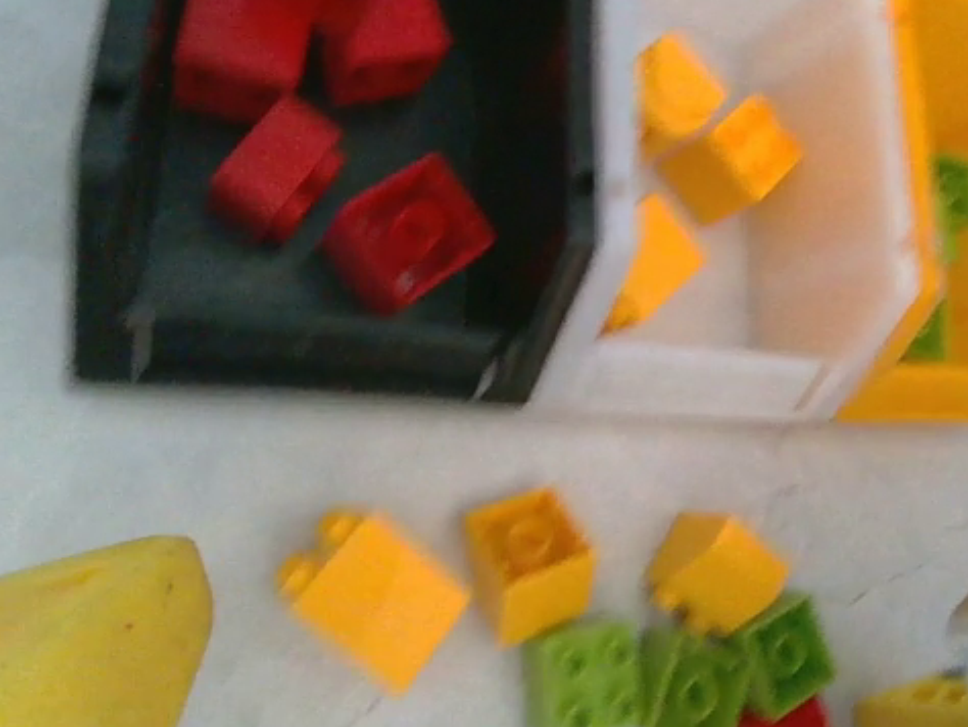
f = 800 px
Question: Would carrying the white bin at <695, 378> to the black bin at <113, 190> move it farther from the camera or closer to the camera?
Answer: Closer.

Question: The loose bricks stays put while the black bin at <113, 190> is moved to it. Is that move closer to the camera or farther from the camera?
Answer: Farther.

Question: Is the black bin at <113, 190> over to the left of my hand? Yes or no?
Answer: Yes.

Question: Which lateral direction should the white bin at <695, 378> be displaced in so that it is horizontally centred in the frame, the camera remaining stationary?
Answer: Left.

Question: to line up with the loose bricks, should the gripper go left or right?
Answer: Left.

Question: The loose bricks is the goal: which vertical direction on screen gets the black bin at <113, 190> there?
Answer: Down.

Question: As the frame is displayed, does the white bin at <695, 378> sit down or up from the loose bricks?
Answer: Up.

